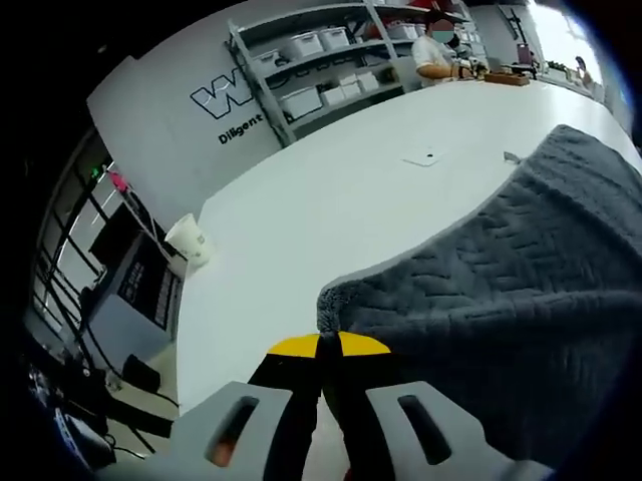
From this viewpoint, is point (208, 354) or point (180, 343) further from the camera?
point (180, 343)

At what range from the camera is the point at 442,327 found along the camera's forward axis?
0.11m

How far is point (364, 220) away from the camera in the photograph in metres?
0.25

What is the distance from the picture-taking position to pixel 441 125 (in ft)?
1.24

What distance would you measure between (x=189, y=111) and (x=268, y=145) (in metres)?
1.04

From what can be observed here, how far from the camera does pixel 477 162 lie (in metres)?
0.24

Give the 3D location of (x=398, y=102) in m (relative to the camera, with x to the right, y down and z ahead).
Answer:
(0.305, -0.563, 0.701)

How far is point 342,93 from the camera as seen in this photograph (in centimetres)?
193.0

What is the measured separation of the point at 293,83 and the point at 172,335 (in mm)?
2885

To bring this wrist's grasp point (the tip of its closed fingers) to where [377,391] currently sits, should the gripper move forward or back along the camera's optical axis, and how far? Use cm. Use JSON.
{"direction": "back", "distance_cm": 7.0}

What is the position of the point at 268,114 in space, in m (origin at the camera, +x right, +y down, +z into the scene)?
(-0.629, -1.399, 2.021)

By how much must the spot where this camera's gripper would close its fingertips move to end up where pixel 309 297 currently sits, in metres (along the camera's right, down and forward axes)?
(-0.012, 0.005, 0.075)

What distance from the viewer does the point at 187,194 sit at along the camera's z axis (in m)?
1.96

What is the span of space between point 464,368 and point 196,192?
2.53 meters

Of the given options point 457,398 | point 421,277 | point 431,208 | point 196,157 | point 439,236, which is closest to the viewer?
point 457,398

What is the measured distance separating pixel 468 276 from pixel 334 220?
177 millimetres

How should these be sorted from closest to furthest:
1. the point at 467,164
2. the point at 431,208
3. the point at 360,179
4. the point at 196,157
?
the point at 431,208, the point at 467,164, the point at 360,179, the point at 196,157

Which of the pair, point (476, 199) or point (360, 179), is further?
point (360, 179)

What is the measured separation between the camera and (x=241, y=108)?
1.88 meters

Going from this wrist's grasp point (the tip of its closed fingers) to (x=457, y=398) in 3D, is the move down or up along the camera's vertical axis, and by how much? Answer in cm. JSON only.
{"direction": "down", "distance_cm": 3.7}

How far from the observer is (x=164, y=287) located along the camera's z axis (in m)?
1.72

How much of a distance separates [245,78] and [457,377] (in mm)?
2648

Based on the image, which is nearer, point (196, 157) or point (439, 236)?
point (439, 236)

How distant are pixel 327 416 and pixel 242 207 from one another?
44.8 cm

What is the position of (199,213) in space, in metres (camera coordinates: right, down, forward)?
(-1.440, -0.296, 2.123)

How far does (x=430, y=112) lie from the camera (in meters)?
0.47

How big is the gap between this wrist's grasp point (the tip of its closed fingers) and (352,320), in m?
0.02
